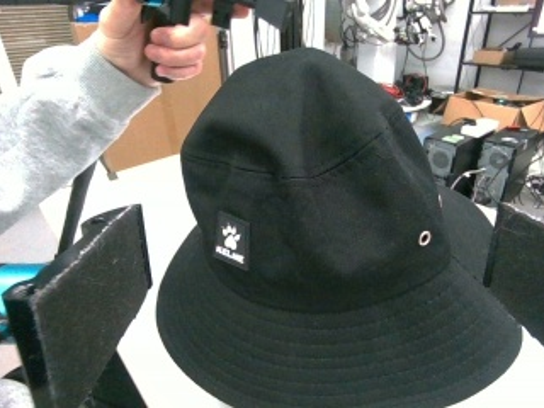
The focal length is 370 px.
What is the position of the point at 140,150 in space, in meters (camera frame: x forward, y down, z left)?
(2.202, -0.319, 0.780)

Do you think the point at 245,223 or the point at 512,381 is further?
the point at 512,381

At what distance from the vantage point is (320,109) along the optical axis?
0.641ft

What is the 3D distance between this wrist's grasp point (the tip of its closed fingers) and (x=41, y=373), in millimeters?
76

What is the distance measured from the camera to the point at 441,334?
0.200 meters

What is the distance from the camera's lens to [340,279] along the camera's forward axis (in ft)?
0.655

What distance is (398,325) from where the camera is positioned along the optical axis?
205mm

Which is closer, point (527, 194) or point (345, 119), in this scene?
point (345, 119)

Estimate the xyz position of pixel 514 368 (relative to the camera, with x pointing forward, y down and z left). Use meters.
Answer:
(0.341, 0.154, -0.228)

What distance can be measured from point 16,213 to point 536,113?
2.748 meters

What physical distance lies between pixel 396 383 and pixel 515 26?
372.0 centimetres

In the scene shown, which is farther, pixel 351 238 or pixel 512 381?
pixel 512 381

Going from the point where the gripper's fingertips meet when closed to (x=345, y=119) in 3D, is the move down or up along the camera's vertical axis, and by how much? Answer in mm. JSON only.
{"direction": "up", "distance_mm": 50}

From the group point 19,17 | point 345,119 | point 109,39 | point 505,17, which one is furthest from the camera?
point 505,17

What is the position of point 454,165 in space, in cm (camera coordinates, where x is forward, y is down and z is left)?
(175.1, -18.4, -87.5)

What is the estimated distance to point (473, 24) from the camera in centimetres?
318.5

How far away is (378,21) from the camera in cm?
307.9

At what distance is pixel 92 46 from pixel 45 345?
341 millimetres

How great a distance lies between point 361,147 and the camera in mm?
188

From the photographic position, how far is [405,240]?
0.648ft

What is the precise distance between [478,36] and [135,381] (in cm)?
380.8

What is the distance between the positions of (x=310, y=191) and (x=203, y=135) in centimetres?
7.9

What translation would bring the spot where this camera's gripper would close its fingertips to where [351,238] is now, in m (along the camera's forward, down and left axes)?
(0.085, 0.012, -0.032)

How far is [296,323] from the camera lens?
0.708ft

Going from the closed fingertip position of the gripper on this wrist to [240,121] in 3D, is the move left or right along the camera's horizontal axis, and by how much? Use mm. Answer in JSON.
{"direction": "left", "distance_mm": 28}

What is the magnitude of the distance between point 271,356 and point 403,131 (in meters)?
0.149

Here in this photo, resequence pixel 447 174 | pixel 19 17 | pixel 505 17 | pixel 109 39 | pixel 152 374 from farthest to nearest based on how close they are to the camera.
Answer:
pixel 505 17 > pixel 19 17 > pixel 447 174 > pixel 152 374 > pixel 109 39
